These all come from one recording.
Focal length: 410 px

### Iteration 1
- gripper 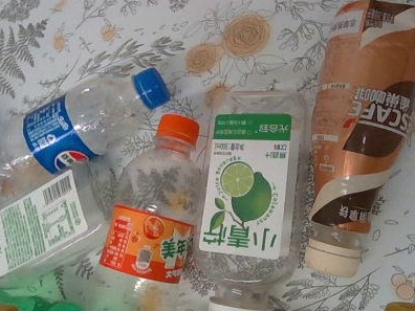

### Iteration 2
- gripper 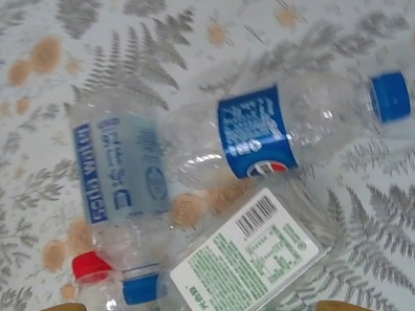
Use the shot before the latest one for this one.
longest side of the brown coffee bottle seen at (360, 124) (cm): 16.1
